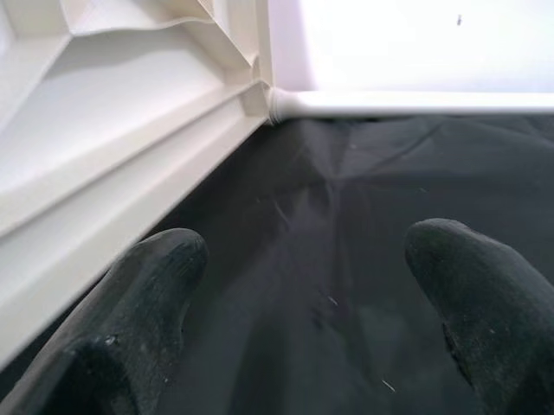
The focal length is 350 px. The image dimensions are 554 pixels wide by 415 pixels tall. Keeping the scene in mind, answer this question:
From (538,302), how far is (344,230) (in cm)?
19.1

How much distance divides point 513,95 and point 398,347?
0.492 metres

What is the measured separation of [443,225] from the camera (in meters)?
0.092

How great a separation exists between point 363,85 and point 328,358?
1.529 feet

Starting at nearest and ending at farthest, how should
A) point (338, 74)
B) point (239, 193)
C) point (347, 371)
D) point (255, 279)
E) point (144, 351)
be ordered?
1. point (144, 351)
2. point (347, 371)
3. point (255, 279)
4. point (239, 193)
5. point (338, 74)

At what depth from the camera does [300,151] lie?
414 millimetres

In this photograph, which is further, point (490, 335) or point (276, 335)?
point (276, 335)

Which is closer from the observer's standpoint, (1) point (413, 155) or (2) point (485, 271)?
(2) point (485, 271)

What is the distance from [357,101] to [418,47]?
0.111 m

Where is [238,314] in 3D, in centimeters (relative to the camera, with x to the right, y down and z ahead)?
(-2.0, 5.8, 18.5)

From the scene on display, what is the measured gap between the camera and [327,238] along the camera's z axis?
0.244m

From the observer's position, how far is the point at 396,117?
0.546 metres

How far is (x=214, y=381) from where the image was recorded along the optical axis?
0.494 ft

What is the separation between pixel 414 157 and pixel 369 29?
0.778 ft

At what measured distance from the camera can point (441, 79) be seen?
510 millimetres

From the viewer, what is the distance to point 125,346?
0.060 metres

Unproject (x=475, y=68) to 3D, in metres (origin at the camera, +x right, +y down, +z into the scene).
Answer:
(0.284, -0.193, 0.496)

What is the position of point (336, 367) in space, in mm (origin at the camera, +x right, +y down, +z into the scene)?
(27, 73, 155)

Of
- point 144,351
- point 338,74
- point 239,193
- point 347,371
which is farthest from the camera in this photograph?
point 338,74

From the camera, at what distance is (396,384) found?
146mm

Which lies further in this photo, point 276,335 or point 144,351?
point 276,335

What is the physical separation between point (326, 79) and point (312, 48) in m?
0.051

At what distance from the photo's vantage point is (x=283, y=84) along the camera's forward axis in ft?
1.818
